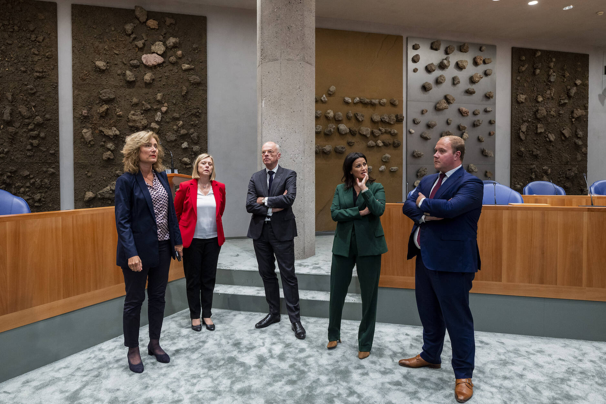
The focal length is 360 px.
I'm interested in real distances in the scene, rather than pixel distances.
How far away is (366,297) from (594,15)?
7082mm

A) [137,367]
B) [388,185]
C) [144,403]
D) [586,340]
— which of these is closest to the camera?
[144,403]

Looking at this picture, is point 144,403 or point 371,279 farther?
point 371,279

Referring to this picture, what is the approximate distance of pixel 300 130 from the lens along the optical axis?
13.8 ft

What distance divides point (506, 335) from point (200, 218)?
2.75 meters

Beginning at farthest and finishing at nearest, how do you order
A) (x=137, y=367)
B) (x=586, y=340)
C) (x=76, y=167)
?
(x=76, y=167)
(x=586, y=340)
(x=137, y=367)

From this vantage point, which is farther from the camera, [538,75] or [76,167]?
[538,75]

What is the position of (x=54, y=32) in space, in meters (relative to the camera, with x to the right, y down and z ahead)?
(-3.69, -2.51, 5.28)

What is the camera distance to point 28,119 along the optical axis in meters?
5.21

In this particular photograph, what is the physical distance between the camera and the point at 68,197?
5.43 m

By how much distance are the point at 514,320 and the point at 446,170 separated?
5.60ft

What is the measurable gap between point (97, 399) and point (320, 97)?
5285mm

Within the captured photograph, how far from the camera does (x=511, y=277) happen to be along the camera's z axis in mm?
2978

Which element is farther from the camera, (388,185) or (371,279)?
(388,185)

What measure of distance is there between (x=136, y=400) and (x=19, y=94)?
522 cm

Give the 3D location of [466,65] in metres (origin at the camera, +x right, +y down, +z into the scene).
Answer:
(3.15, -2.63, 6.88)

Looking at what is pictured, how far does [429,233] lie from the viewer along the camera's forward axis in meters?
2.14

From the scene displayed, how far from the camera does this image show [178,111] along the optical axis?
574 cm

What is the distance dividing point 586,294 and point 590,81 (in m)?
6.86

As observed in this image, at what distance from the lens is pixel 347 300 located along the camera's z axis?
3348 millimetres

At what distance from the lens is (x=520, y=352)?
8.66ft

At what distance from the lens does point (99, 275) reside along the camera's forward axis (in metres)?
2.93

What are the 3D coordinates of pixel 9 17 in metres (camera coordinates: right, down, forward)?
(-4.24, -2.67, 5.13)
